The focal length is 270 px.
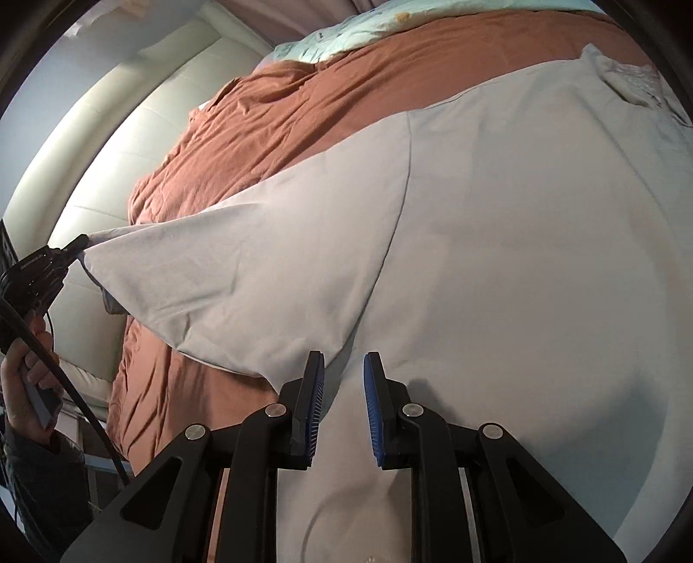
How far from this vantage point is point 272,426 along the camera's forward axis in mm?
70

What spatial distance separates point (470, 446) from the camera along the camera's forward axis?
6.3 cm

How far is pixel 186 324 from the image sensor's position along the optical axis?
20.7 centimetres

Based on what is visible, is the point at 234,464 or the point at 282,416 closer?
the point at 234,464

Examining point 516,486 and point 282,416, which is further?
point 282,416

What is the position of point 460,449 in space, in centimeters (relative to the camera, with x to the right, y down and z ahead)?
(3.5, 4.5, 6.3)

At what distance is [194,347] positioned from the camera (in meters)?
0.203

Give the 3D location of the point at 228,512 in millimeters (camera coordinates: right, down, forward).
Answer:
(-24, 48, 41)

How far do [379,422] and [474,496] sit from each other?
0.129ft

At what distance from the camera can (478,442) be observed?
0.061m

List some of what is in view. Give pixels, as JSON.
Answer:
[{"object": "large cream jacket", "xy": [520, 260]}]

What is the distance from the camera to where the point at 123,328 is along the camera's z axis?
0.588 m

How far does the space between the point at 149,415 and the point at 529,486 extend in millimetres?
440

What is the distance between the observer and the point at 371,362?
10.7 cm

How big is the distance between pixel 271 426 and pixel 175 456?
0.030 m

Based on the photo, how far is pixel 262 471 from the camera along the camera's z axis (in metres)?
0.053
